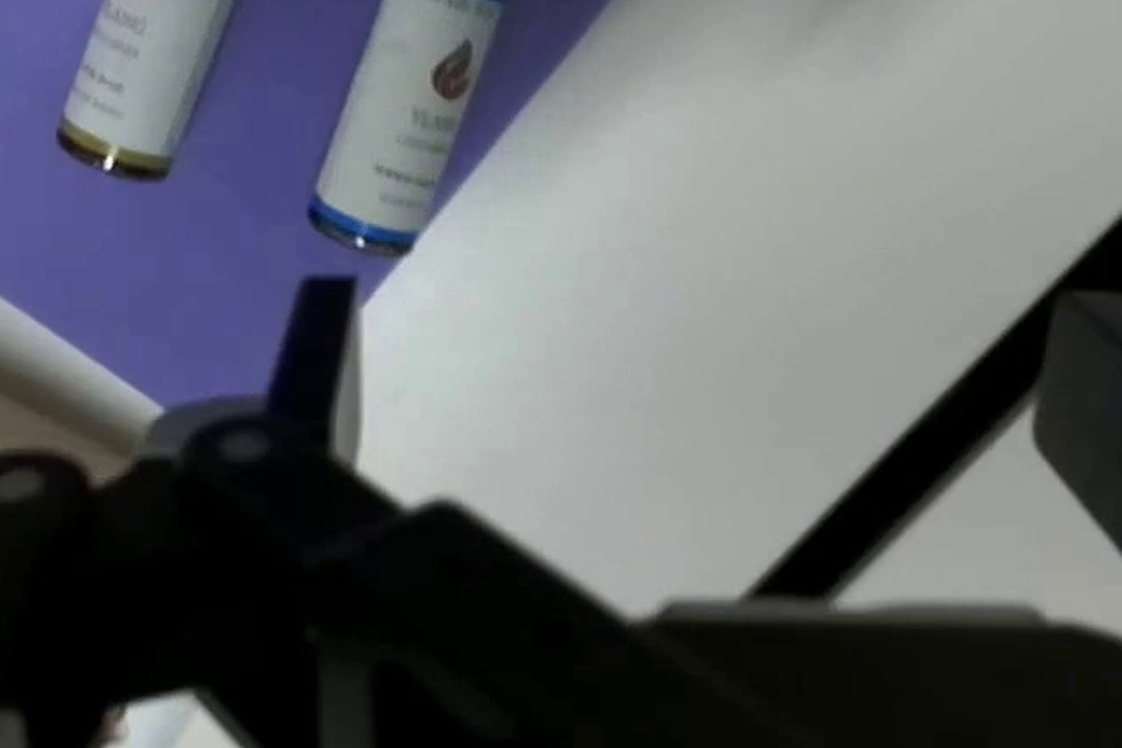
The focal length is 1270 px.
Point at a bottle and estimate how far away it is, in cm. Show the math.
Location: (419, 68)
Endpoints: (369, 43), (475, 80)
Apparent span = √((475 − 369)² + (80 − 43)²) = 112 px
True span ≈ 2.2 cm
Depth = focal length × true span ÷ apparent span = 1270 × 2.2 ÷ 112 = 24.9 cm
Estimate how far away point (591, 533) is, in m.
0.304
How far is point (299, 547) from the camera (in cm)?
9.8
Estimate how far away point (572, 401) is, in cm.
29.6
